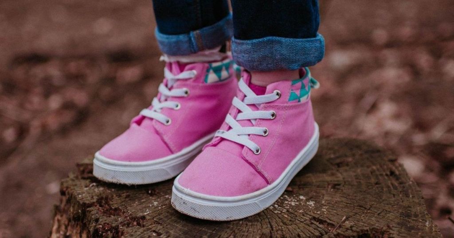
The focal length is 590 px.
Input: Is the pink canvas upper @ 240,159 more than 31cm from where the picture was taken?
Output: yes
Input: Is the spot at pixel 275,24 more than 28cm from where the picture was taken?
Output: yes
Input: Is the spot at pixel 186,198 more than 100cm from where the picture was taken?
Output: no
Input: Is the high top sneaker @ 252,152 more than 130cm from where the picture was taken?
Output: no
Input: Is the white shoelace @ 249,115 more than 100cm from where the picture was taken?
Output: no
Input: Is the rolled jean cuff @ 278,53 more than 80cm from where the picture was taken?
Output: no
